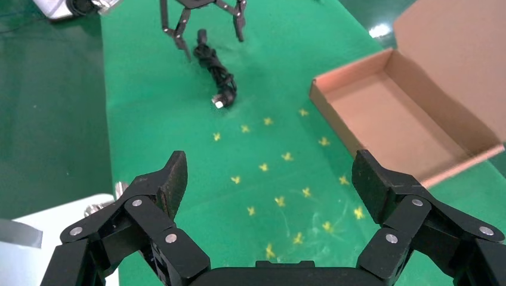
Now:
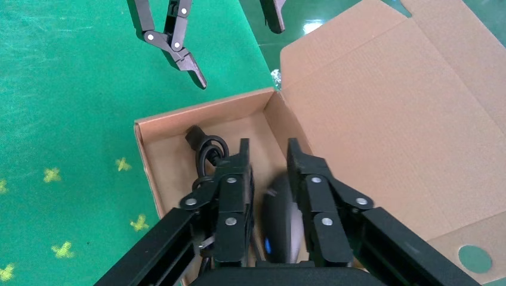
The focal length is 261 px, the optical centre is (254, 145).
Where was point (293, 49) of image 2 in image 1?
[403, 17]
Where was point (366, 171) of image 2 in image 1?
[485, 79]
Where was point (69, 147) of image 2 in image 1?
[271, 106]
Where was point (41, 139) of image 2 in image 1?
[256, 104]
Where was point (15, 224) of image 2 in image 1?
[260, 145]
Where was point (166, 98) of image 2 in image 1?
[315, 73]
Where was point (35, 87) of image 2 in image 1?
[244, 79]
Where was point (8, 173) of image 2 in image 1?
[247, 122]
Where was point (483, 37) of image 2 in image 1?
out of view
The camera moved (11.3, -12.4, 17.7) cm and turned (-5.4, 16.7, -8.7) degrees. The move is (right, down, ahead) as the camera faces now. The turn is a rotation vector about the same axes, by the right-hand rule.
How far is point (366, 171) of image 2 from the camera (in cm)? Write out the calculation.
Match in image 1: (485, 79)
Lens distortion: small
Corrected for the turn = (485, 79) rotated by (5.4, -16.7, 8.7) degrees = (385, 92)
Shift in y = 92 - 171 = -79 px
Pixels from centre = 92 - 145 = -53 px
Depth = (focal length * move down - pixels from centre * move ahead) / shift = (261 * (-12.4) - (-53) * 17.7) / (-79) = (-3236.4 - (-938.1)) / (-79) = -2298.3 / (-79) = 29.1 cm
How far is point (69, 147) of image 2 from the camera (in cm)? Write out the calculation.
Match in image 1: (271, 106)
Lens distortion: small
Corrected for the turn = (271, 106) rotated by (5.4, -16.7, 8.7) degrees = (202, 76)
Shift in x = 202 - 69 = 133 px
Pixels from centre = 202 - 254 = -52 px
Depth = (focal length * move right - pixels from centre * move ahead) / shift = (261 * 11.3 - (-52) * 17.7) / 133 = (2949.3 - (-920.4)) / 133 = 3869.7 / 133 = 29.1 cm
